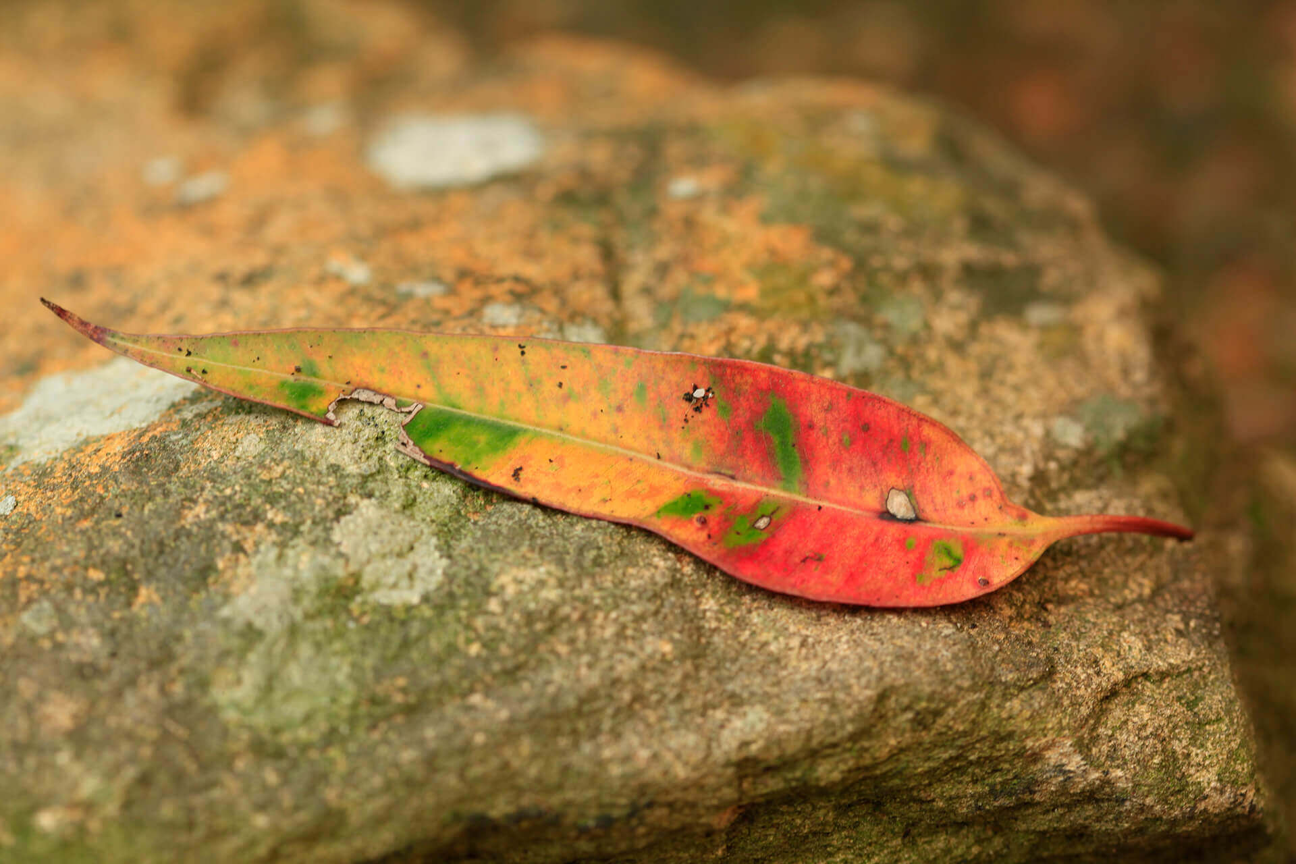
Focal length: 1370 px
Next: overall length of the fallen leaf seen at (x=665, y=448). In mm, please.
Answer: It measures roughly 120 mm.
